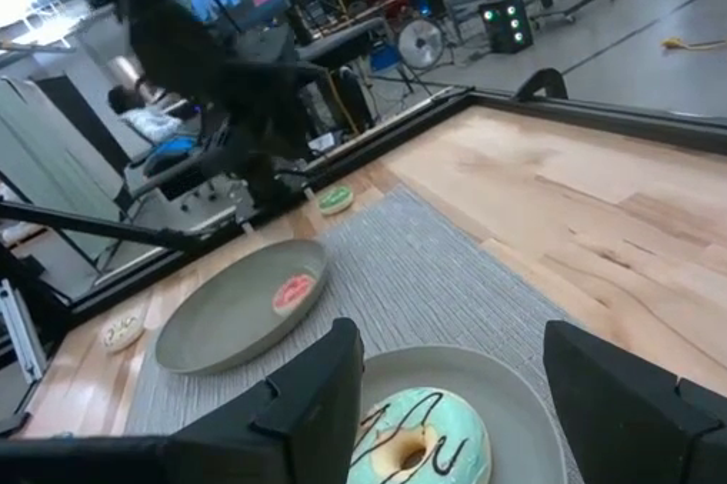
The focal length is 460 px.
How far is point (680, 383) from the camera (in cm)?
7.3
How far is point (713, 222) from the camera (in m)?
0.329
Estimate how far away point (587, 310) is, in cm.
30.9
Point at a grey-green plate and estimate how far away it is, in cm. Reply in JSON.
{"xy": [223, 327], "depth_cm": 47.5}
